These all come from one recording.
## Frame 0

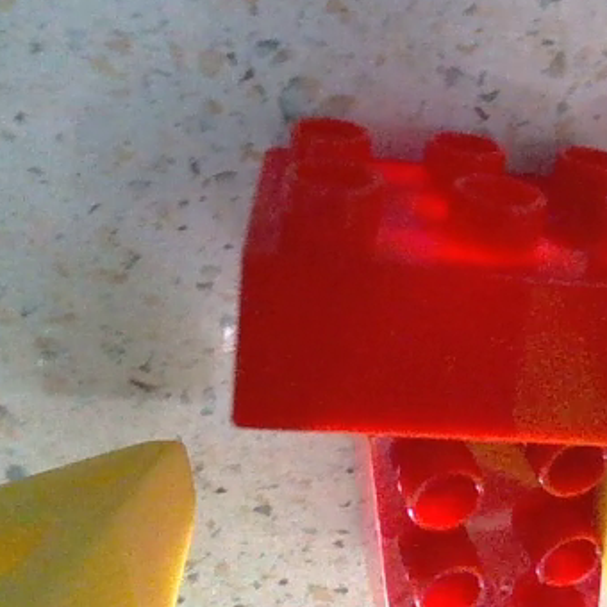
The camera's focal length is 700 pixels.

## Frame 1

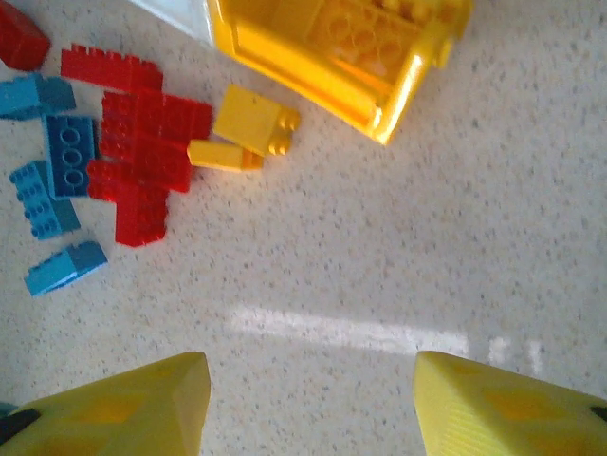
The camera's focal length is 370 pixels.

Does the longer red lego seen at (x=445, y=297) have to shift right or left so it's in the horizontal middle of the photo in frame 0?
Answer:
left
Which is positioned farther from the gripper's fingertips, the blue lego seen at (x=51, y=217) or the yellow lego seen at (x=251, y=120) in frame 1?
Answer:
the blue lego
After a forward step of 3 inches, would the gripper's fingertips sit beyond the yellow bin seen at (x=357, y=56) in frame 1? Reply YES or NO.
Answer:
NO
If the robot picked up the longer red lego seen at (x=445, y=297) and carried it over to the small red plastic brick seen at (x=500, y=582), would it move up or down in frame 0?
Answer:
down
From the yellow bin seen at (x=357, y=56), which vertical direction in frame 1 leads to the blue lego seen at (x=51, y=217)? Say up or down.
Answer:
down
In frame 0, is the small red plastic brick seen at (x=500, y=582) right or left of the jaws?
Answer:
right
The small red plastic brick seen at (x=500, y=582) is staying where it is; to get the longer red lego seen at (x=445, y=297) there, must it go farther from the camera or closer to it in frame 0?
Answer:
farther
